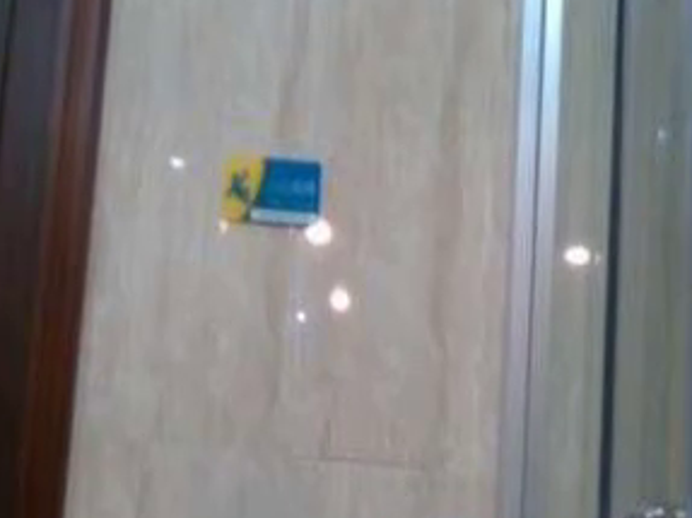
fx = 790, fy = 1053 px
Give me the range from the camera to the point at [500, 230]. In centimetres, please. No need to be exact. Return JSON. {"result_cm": 93}
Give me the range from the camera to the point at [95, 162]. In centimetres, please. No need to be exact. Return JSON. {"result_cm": 99}
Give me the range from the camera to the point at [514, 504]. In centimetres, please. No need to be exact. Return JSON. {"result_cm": 83}
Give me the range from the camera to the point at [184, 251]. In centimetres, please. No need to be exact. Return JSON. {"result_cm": 96}
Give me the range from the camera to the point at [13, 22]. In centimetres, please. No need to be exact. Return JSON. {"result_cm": 115}
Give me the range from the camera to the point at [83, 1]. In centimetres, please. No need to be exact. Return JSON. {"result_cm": 102}
